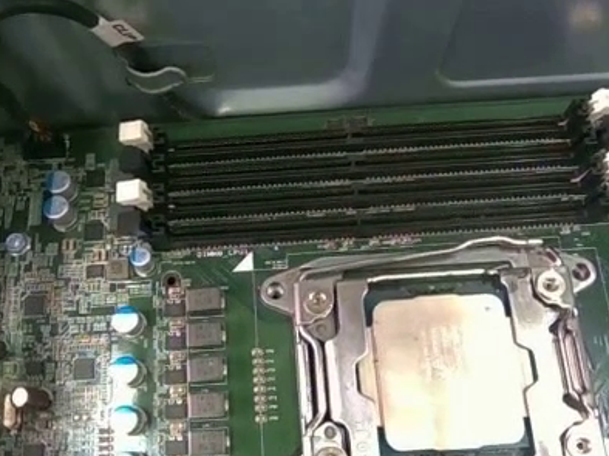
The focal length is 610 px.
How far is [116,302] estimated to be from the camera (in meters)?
0.189

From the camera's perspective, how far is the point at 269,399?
0.586ft

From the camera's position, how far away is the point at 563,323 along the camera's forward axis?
7.17 inches

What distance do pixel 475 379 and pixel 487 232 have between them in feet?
0.159

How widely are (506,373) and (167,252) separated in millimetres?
109

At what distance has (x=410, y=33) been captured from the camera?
18.5 centimetres

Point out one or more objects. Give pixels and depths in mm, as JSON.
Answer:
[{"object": "black-framed metal socket", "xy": [316, 370], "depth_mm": 178}]

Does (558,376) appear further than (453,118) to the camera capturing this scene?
No

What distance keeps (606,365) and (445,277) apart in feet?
0.178

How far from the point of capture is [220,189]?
202 millimetres

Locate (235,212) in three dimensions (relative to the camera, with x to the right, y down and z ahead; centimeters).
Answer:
(-2.2, -0.5, 19.8)

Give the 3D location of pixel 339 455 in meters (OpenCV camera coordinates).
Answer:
(0.010, 0.064, 0.168)

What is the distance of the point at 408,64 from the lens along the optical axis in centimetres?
19.7

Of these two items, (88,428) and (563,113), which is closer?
(88,428)

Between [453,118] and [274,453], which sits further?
[453,118]

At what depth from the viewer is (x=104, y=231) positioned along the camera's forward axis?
0.647ft

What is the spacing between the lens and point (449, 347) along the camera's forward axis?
177 mm

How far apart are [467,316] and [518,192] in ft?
0.154
